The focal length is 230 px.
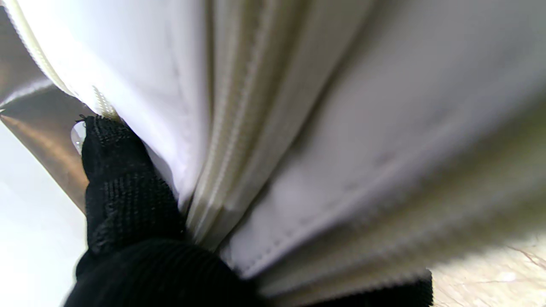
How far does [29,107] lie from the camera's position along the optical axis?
1.304 feet

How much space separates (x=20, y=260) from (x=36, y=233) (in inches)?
1.46

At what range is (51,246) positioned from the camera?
0.332m

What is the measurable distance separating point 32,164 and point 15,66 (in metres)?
0.207

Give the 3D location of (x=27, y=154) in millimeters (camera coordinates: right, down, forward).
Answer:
(-385, -12, 368)

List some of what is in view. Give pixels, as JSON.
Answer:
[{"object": "bag", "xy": [299, 128]}]

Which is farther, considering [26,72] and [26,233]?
[26,72]

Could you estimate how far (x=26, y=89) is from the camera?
40.8 centimetres

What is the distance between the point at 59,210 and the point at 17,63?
0.984 ft

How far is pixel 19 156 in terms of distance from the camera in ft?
1.191

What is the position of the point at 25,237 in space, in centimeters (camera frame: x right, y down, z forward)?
(-34.4, 10.9, 32.6)

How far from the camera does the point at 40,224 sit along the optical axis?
33.8 centimetres

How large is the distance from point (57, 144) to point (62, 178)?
6.5 centimetres

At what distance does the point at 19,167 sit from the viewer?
0.357m

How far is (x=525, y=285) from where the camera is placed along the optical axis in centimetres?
13.9

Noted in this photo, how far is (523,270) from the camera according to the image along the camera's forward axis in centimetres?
13.5
